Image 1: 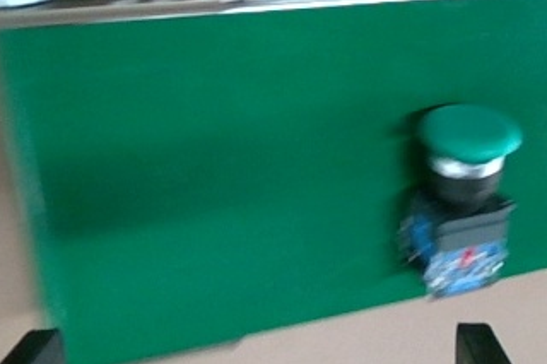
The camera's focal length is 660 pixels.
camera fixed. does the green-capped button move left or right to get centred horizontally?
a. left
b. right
a.

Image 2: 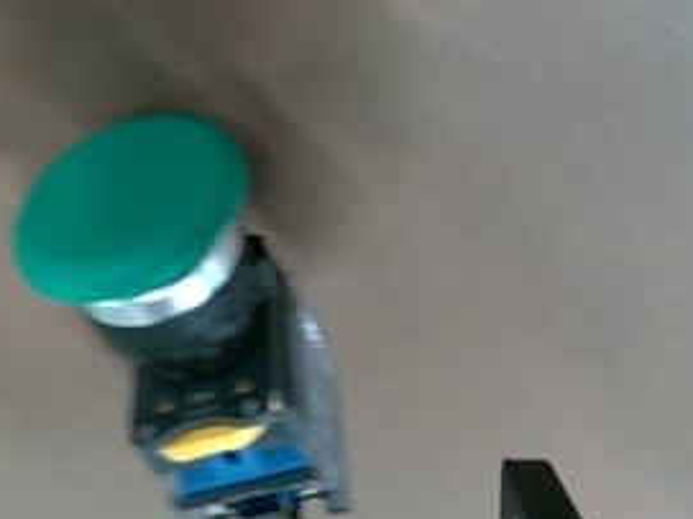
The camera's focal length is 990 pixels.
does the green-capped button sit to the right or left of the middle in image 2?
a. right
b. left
b.

